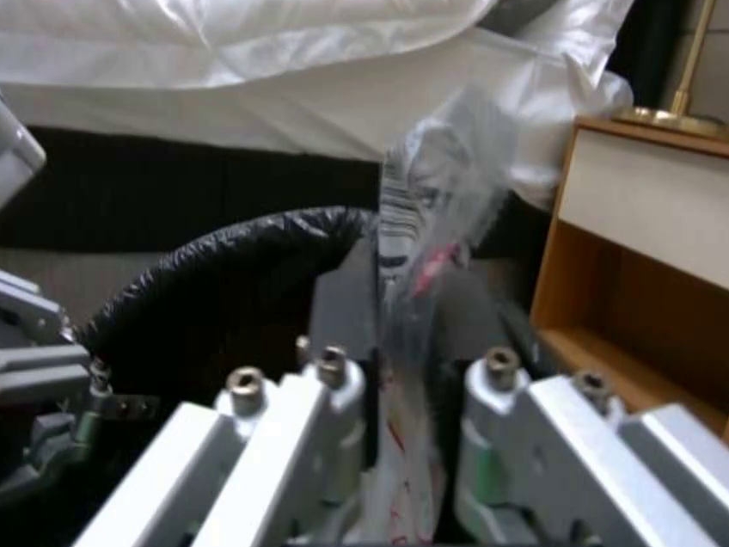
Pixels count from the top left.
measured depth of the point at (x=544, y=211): 959mm
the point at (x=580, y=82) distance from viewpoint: 859mm
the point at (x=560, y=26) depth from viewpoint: 912mm
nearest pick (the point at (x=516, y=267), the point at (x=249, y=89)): the point at (x=249, y=89)
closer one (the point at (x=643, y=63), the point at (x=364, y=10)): the point at (x=364, y=10)
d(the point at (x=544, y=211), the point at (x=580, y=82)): 215mm
